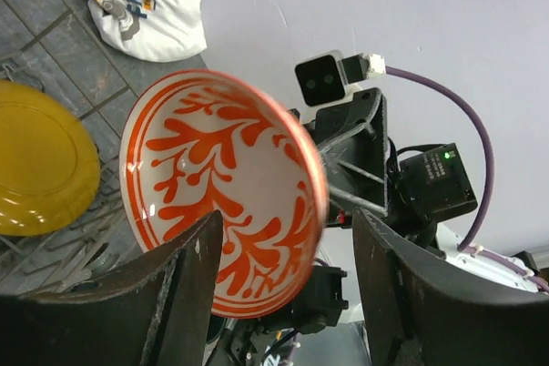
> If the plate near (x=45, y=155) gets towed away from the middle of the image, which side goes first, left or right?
Left
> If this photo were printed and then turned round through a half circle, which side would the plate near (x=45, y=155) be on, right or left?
Right
